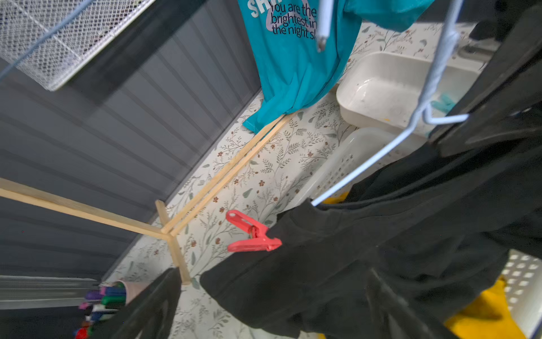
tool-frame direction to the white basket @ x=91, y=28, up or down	Up
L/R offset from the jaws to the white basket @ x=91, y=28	Left: 10.5 inches
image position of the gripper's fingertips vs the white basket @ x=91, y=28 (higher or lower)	Lower
